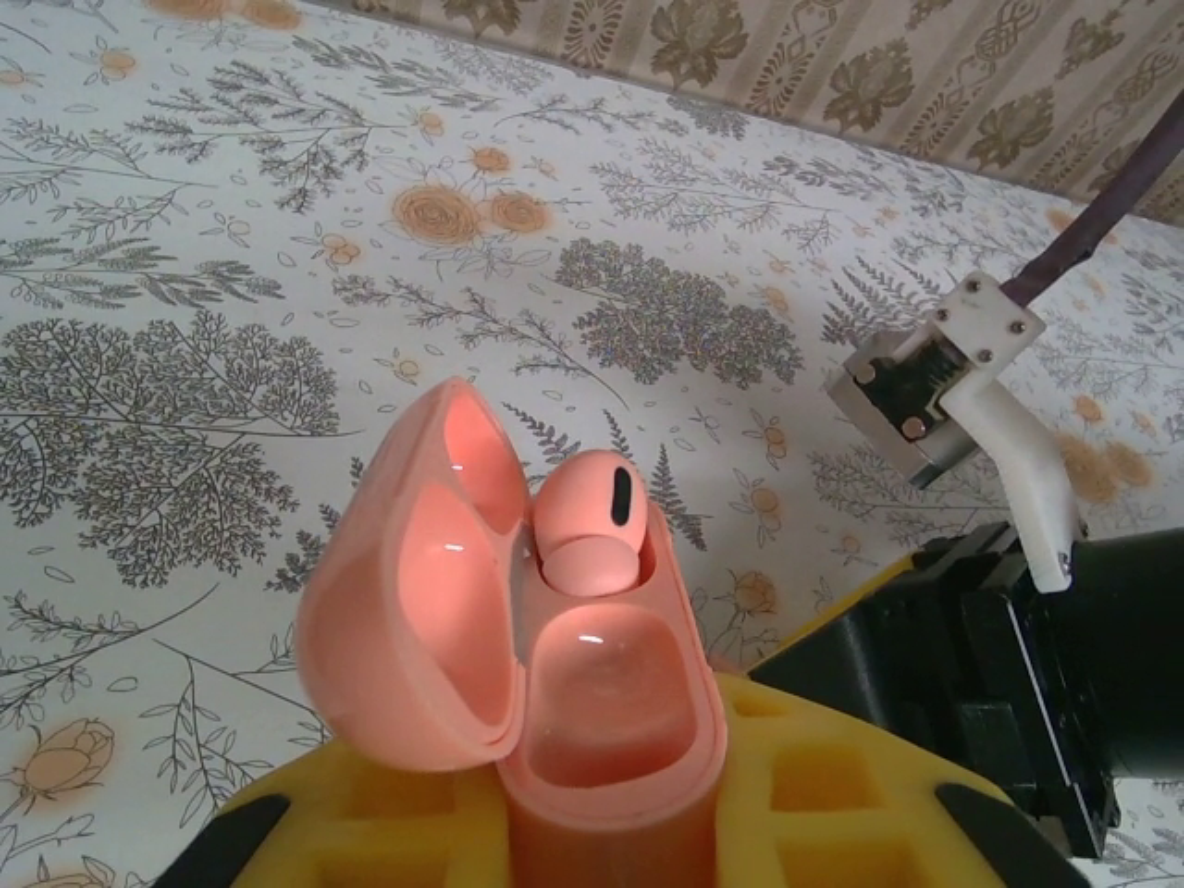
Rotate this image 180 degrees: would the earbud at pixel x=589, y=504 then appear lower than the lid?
yes
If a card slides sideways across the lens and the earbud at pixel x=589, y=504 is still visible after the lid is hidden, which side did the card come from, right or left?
left
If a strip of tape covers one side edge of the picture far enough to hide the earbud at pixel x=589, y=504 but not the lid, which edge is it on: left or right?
right
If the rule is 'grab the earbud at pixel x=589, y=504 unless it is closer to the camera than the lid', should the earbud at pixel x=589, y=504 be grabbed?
yes
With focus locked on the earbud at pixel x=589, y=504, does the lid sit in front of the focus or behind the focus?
in front of the focus
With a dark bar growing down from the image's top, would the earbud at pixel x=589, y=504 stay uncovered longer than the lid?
no
